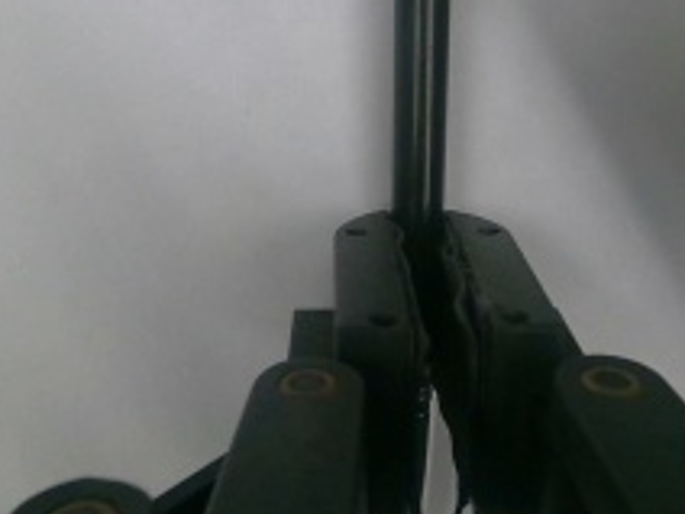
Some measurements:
[request] i need the depth for the spot at pixel (602, 318)
Measure in centimetres. No need to be exact.
[reply] Maybe 11 cm.
[request] distance camera the spot at pixel (479, 405)
Measure in centimetres. No need to be exact.
[reply] About 7 cm from the camera.
[request] How far into the scene is the spot at pixel (534, 324), counting from the camera, in centimetres? No need to be exact.
[reply] 7 cm, roughly.
[request] How far is the spot at pixel (88, 92) from where the picture was taken, in centimetres? No need to be exact.
[reply] The depth is 11 cm.
[request] What is the depth value of the spot at pixel (243, 134), in centimetres? No need to be exact.
[reply] About 11 cm from the camera.
